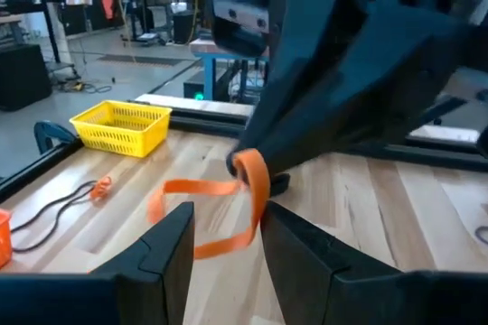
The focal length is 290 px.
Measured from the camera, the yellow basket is 48.3 centimeters away.
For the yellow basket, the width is 16.9 centimeters.
